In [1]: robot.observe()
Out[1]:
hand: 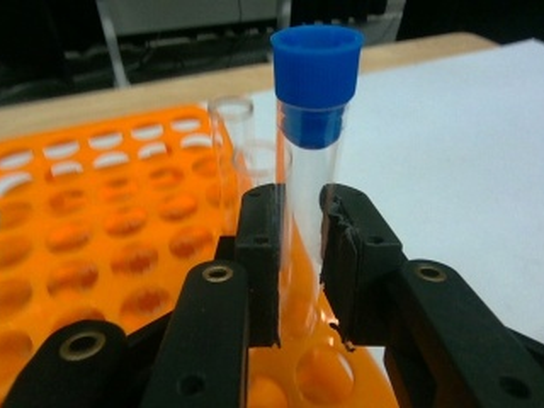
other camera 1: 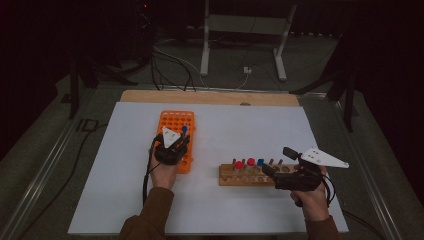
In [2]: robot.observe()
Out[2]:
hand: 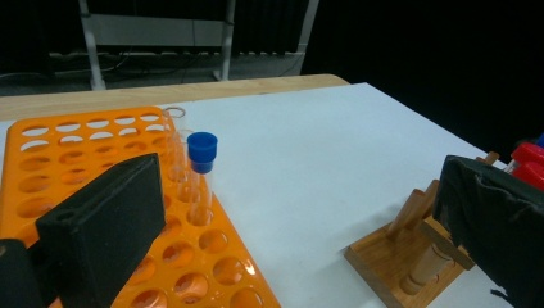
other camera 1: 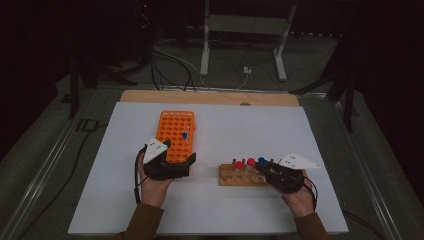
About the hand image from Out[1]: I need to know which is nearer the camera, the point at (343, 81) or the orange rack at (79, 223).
The point at (343, 81).
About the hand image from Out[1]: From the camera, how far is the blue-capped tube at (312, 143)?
2.6 inches.
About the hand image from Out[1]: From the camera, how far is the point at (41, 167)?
7.1 inches.
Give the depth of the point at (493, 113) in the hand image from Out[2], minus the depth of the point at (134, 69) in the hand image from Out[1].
-34.3 inches.
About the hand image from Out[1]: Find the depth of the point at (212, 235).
6.0 inches.
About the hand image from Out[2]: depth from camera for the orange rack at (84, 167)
8.1 inches.
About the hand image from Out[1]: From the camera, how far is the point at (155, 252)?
5.7 inches.
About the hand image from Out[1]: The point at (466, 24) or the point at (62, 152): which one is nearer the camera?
The point at (62, 152).
